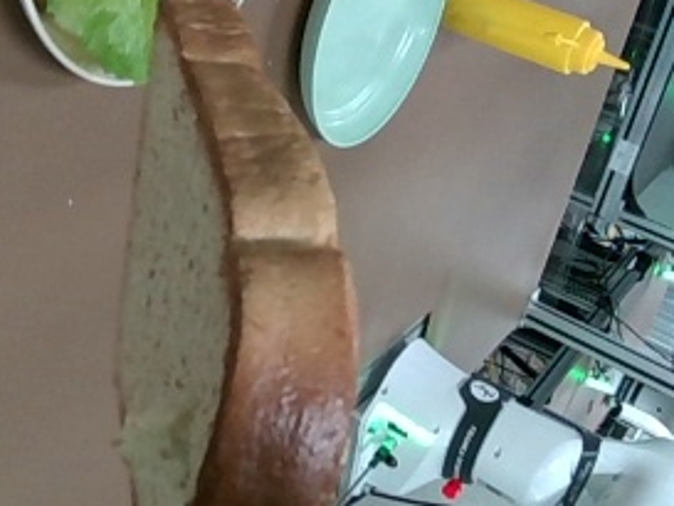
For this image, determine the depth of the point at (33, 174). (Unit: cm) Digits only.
51.0

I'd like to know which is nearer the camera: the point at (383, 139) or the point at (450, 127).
point at (383, 139)

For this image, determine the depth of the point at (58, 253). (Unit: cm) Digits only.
55.7

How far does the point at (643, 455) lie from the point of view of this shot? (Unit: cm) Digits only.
116.4

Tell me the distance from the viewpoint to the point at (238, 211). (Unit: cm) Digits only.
13.7

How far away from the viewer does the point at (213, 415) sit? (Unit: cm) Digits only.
12.8

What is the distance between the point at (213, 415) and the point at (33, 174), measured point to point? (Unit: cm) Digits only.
41.4

